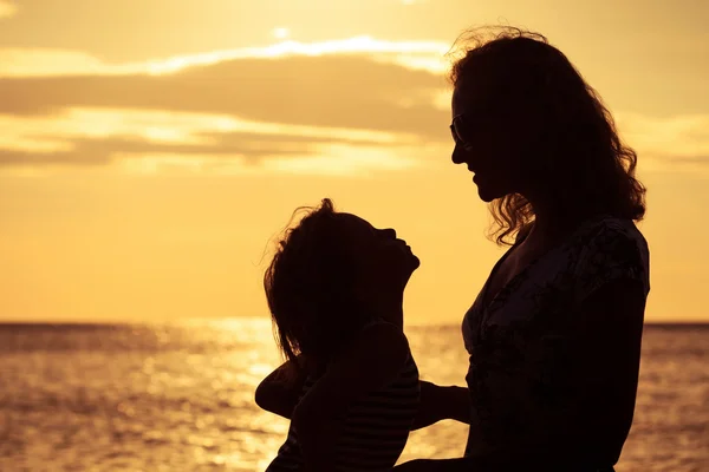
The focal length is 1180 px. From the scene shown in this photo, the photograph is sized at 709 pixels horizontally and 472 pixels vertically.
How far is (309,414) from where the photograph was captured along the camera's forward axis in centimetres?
326

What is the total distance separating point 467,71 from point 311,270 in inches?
28.2

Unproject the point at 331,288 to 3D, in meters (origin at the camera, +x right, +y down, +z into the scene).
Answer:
(-0.07, 0.15, 3.35)

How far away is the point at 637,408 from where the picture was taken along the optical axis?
4062cm

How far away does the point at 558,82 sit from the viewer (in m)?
3.19

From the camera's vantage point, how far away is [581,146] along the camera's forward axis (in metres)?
3.17

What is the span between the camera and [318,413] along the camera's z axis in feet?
10.7

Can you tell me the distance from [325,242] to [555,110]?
749mm

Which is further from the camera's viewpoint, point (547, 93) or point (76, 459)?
point (76, 459)

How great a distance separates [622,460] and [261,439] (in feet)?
31.7

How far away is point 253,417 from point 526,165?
3468 centimetres

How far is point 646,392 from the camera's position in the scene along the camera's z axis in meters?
47.4

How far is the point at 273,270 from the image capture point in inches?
136

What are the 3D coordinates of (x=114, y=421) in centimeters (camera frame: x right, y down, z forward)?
(-712, 551, 3500)

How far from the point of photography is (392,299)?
346cm

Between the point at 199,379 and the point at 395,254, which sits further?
the point at 199,379

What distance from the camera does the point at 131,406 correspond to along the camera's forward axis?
41344mm

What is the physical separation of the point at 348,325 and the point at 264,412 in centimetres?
3647

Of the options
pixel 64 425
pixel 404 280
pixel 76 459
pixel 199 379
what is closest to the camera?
pixel 404 280

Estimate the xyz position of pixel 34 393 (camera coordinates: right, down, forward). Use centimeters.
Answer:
(-1253, 618, 4634)

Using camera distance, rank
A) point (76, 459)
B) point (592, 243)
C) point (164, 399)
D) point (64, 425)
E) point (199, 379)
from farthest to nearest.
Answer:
point (199, 379) > point (164, 399) > point (64, 425) > point (76, 459) > point (592, 243)

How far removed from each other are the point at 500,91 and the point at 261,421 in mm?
33144

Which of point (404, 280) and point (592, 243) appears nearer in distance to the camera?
point (592, 243)
